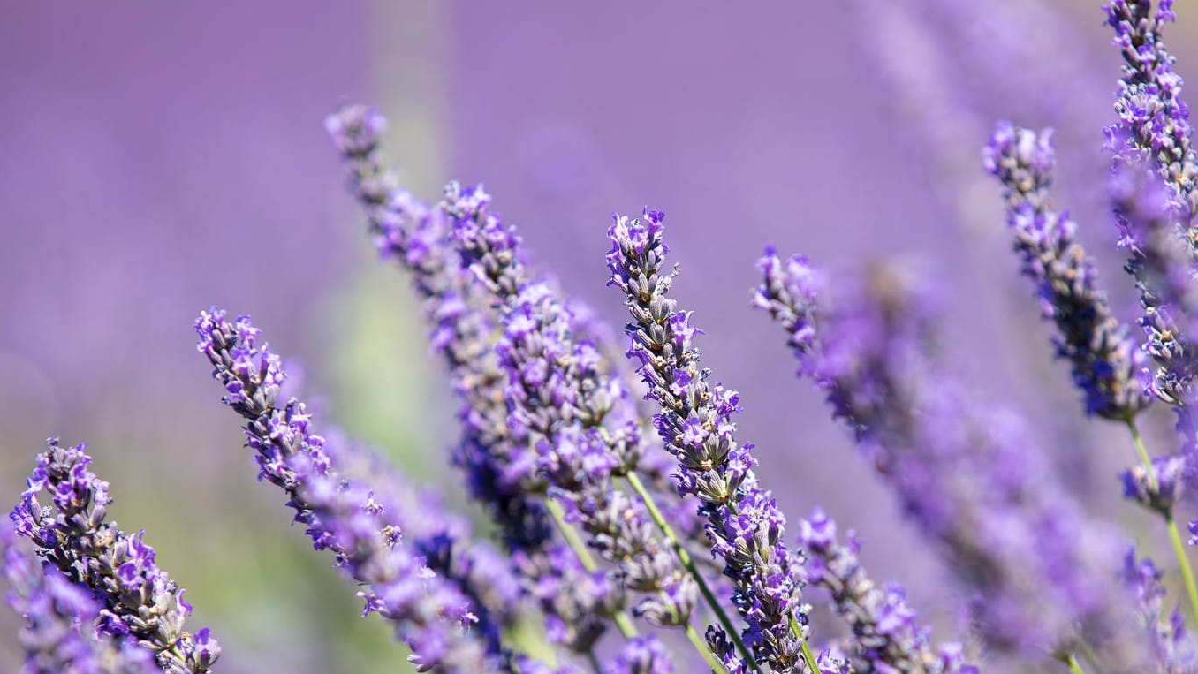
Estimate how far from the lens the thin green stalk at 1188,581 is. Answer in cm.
15.5 cm
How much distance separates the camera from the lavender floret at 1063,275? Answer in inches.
6.8 in
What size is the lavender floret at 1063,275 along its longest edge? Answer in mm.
39 mm
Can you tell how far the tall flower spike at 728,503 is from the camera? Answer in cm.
15.7 cm
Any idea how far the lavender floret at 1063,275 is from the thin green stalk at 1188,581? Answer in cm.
4.1 cm
